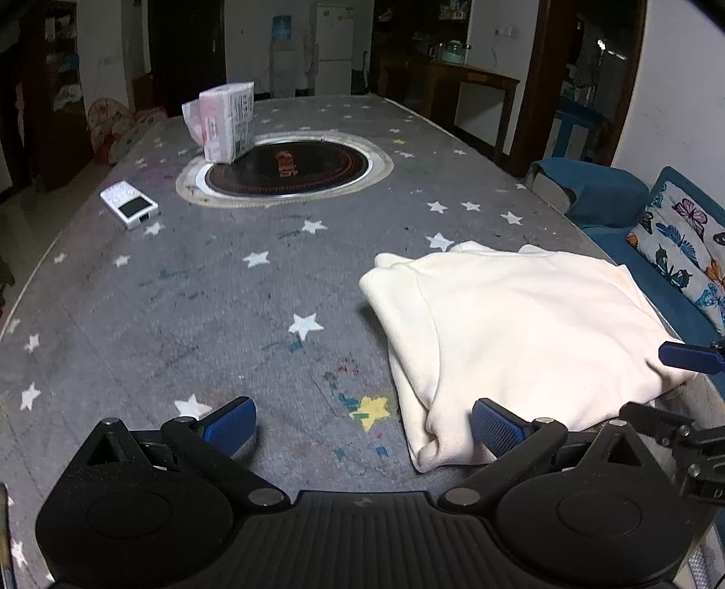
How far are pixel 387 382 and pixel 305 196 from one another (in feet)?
0.84

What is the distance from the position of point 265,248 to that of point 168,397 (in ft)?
0.51

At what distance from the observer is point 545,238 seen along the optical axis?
0.34 metres

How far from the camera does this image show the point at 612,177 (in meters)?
1.02

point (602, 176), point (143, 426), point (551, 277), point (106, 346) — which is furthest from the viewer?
point (602, 176)

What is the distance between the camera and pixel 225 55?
3.13 meters

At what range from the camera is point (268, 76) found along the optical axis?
355.5 centimetres

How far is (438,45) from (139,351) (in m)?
2.84

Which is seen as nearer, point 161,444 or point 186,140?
point 161,444

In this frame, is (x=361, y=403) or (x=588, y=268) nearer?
(x=361, y=403)

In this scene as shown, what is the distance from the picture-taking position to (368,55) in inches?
139.67

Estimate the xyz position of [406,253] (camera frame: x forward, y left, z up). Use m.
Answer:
(0.293, -0.037, 0.058)

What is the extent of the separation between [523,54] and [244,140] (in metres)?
2.40

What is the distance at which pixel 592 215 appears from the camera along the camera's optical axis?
102.9 centimetres

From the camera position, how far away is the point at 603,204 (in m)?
1.00

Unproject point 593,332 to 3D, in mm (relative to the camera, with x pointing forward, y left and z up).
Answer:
(204, -165, -10)

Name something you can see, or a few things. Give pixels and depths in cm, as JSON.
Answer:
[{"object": "white paper pack", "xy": [227, 123], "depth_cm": 40.2}, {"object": "cream garment", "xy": [512, 331], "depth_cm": 19.9}, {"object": "white remote", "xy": [129, 204], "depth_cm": 32.8}, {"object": "round black cooktop", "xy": [290, 170], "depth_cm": 42.7}]

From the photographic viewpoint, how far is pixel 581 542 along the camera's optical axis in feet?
0.13
